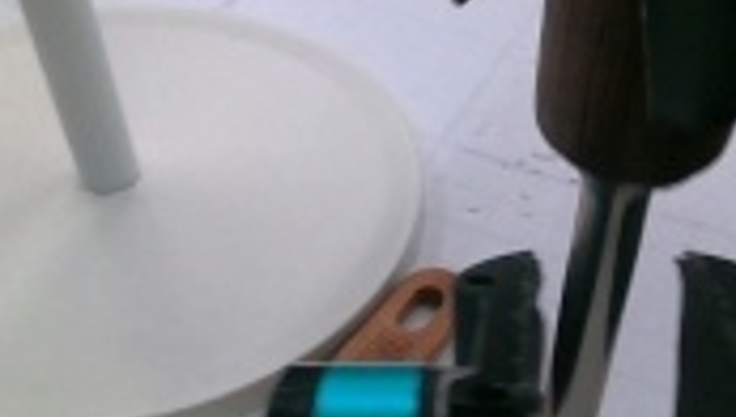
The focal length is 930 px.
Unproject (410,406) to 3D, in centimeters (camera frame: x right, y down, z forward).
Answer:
(0.4, 1.8, 8.3)

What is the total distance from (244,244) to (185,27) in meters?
0.128

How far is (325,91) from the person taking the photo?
0.367 meters

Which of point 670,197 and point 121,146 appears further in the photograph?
point 670,197

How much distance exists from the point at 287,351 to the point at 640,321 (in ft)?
0.374

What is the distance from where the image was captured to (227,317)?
0.933 ft

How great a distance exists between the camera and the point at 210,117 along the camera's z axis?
354mm

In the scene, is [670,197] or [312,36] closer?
[670,197]

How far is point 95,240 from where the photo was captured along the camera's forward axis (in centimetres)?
30.9

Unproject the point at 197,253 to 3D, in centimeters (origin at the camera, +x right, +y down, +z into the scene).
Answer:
(-5.2, 1.5, 30.4)

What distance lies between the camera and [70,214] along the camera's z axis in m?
0.317

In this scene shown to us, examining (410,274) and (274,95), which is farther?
(274,95)

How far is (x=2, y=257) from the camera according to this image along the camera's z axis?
303 mm

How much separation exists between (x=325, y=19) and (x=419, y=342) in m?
0.193

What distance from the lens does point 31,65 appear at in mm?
375

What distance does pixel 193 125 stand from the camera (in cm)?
35.0
